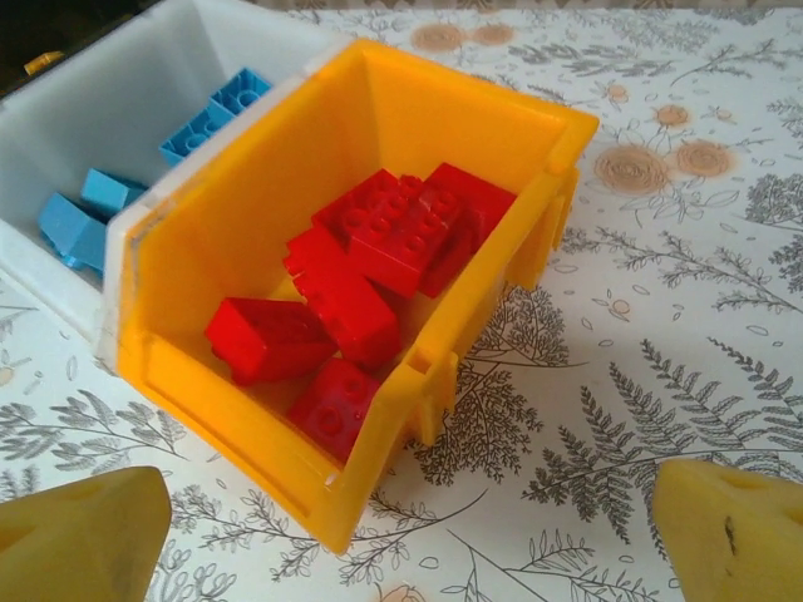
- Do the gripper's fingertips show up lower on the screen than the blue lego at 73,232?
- Yes
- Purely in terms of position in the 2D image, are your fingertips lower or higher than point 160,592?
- Higher
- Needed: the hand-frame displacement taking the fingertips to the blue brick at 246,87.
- Left: 90 mm, up: 65 mm and forward: 235 mm
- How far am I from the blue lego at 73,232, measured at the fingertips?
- 205 mm
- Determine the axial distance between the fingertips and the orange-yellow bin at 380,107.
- 188 mm
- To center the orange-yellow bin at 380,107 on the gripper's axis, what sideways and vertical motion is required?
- Left: 12 mm and up: 56 mm
